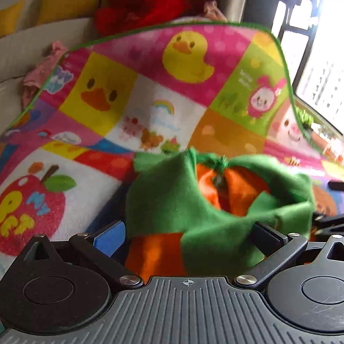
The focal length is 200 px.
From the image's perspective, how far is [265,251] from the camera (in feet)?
0.35

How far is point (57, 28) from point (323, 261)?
1.20 meters

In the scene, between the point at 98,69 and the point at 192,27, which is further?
the point at 98,69

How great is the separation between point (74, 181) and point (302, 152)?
0.57 m

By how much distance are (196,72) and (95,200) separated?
34.4 centimetres

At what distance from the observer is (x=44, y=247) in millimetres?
75

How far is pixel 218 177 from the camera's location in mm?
246

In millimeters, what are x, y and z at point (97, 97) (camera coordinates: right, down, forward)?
(-208, -204, 493)

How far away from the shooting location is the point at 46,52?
0.72 m

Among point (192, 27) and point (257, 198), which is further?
point (192, 27)

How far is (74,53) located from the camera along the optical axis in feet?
1.53

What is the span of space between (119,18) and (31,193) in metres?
0.85

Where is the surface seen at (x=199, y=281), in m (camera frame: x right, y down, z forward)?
(0.009, 0.038, 0.060)

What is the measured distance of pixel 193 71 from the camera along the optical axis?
40.1cm

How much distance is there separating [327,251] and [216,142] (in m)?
0.45

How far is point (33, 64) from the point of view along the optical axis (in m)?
0.73

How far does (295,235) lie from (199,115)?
415 millimetres

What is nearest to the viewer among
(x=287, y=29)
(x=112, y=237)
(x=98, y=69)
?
(x=112, y=237)

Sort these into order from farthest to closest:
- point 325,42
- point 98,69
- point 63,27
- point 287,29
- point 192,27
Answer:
point 287,29, point 325,42, point 63,27, point 98,69, point 192,27

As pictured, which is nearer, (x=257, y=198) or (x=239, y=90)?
(x=257, y=198)

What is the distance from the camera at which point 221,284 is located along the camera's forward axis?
2.25 inches

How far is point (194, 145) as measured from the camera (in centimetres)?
49.0

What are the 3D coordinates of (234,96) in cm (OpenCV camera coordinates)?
(14.8, -18.3, 43.7)
